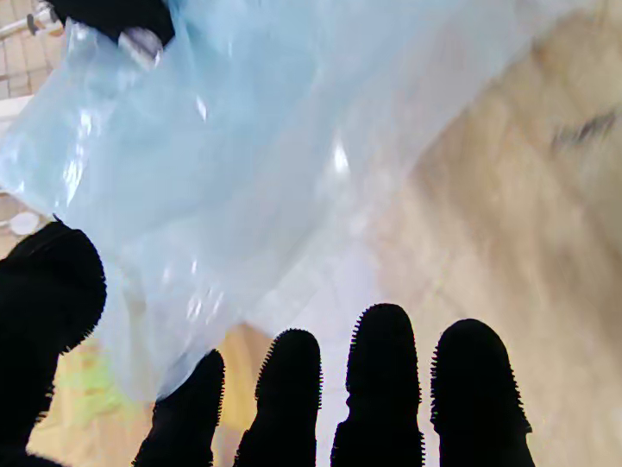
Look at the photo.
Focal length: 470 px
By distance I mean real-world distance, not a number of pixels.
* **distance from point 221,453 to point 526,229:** 345 mm.
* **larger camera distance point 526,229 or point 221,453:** Point 221,453.
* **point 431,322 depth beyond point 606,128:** 200 mm.
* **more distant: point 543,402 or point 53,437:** Point 53,437.
